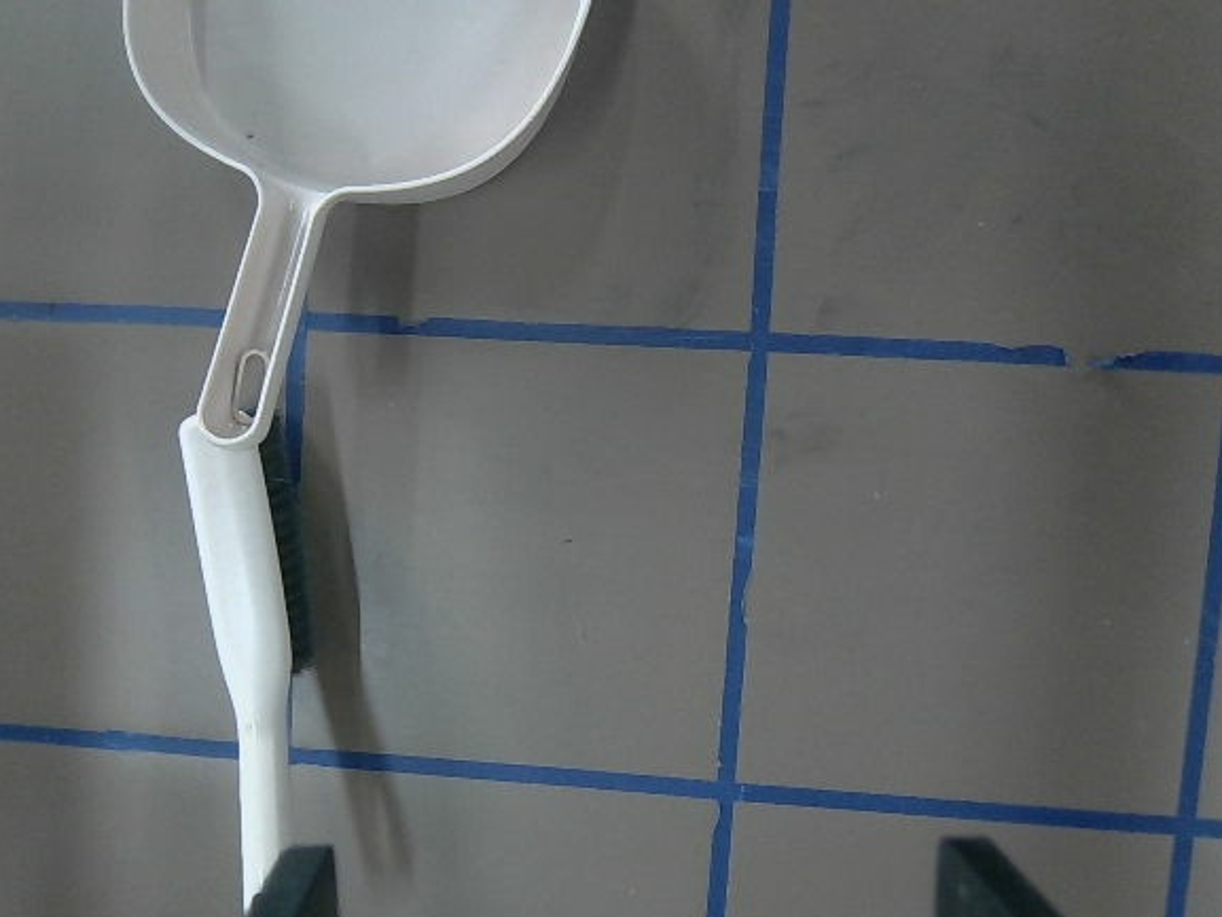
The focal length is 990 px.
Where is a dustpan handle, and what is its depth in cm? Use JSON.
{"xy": [246, 371], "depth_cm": 45.4}
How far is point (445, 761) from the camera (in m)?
0.541
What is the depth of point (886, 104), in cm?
49.5
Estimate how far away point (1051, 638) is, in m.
0.508
